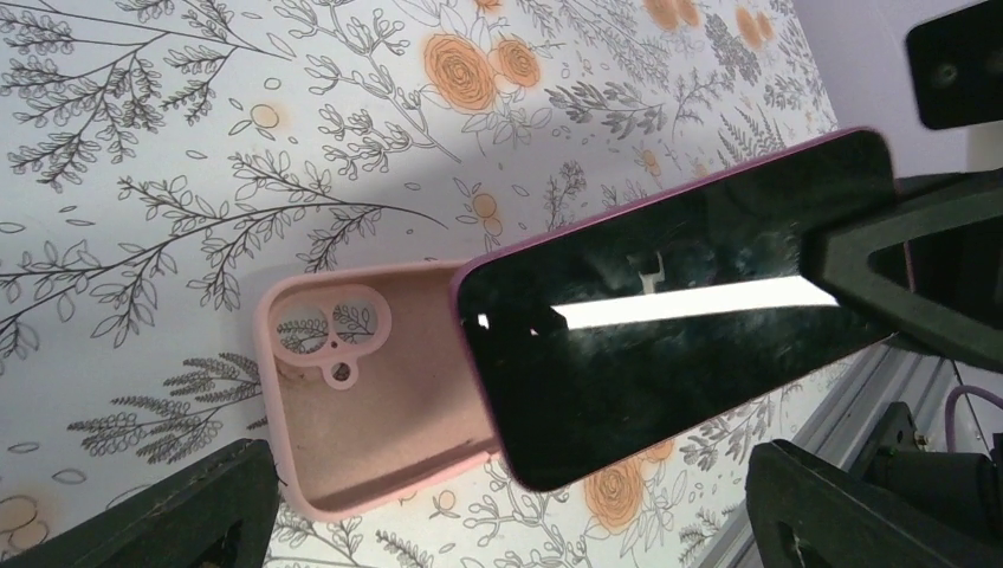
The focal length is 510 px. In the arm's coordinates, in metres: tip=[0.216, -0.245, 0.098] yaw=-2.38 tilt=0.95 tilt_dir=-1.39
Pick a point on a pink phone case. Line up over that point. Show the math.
Pink phone case: at (354, 410)
Spot straight below the gripper: (343, 460)
Gap right in the image: about 0.002 m
Gap up in the image: about 0.016 m
Image right, in the arm's axes = (cos(yaw), sin(yaw)) = (cos(-2.38), sin(-2.38)) = (-0.724, -0.690)
Image up, in the arm's axes = (-sin(yaw), cos(yaw)) = (0.690, -0.724)
Move = gap right * image right + gap up * image up = 0.002 * (-0.724, -0.690) + 0.016 * (0.690, -0.724) = (0.010, -0.013) m
New position = tip + move = (0.216, -0.245) + (0.010, -0.013) = (0.226, -0.258) m
Distance to move = sqrt(0.010^2 + (-0.013)^2) = 0.016 m
Lined up before moving (within 0.02 m)? 0.016 < 0.02, so yes
